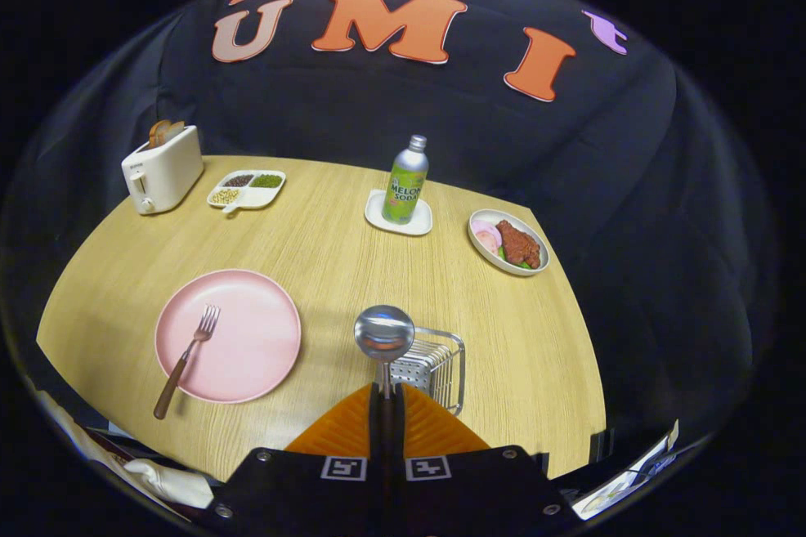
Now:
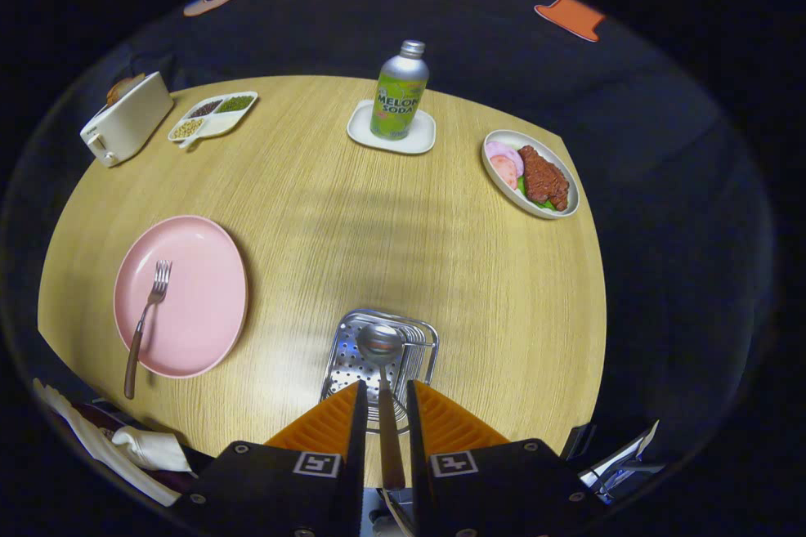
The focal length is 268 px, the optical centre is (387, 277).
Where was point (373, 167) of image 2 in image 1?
[388, 246]
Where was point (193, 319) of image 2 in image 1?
[241, 356]
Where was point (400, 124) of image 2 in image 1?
[407, 211]
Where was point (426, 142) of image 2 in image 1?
[426, 225]
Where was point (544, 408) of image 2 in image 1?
[558, 419]
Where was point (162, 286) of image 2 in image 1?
[209, 326]
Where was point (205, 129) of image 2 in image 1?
[243, 200]
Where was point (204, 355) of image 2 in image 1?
[253, 385]
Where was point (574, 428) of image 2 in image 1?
[593, 434]
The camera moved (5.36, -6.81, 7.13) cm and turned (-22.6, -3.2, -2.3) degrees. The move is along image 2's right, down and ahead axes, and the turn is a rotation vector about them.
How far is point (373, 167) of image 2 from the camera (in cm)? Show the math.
In image 1: (388, 246)
Lens distortion: too large to triangulate
Depth by eye ≈ 34.4 cm
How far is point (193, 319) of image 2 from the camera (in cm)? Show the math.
In image 1: (241, 356)
Lens distortion: too large to triangulate
Depth by eye ≈ 24.3 cm
